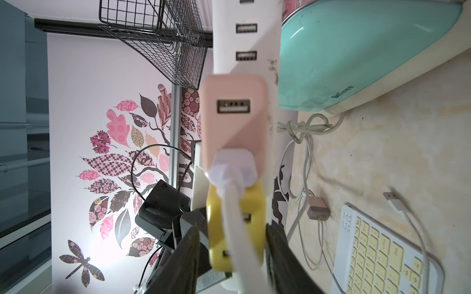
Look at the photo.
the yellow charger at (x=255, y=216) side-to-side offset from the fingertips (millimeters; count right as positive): 10
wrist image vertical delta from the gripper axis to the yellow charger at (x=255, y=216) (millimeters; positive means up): 30
